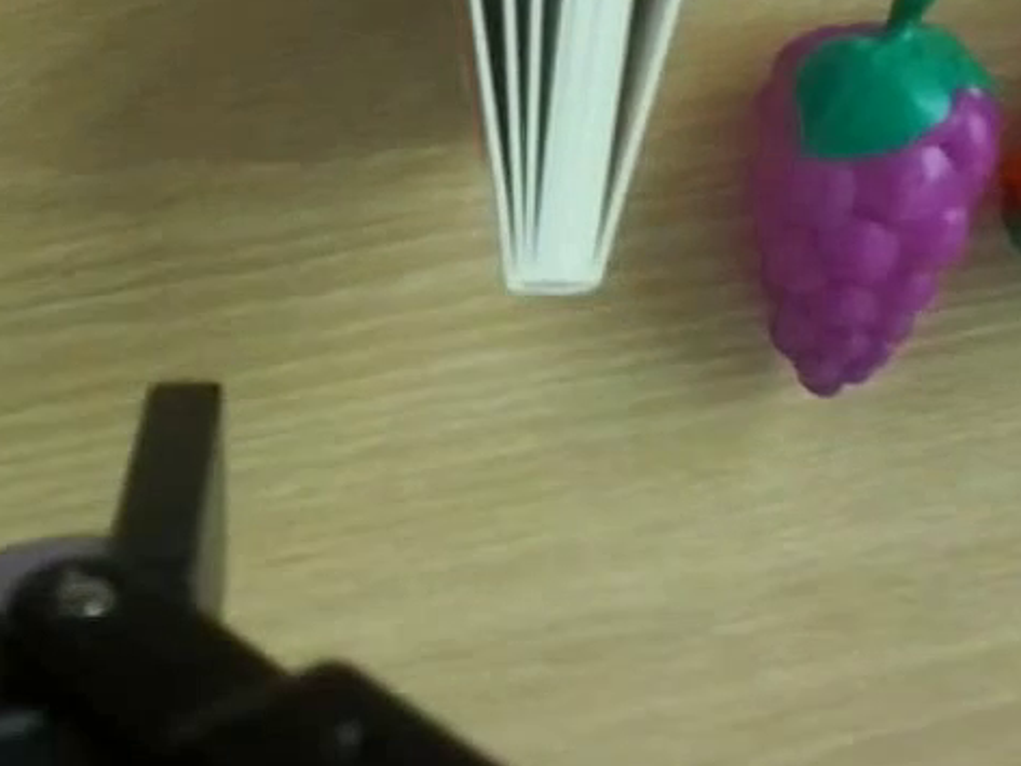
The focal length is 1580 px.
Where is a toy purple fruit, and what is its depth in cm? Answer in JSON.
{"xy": [873, 111], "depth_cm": 27.6}
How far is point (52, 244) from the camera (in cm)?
33.0
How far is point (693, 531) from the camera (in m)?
0.353
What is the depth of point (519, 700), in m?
0.369
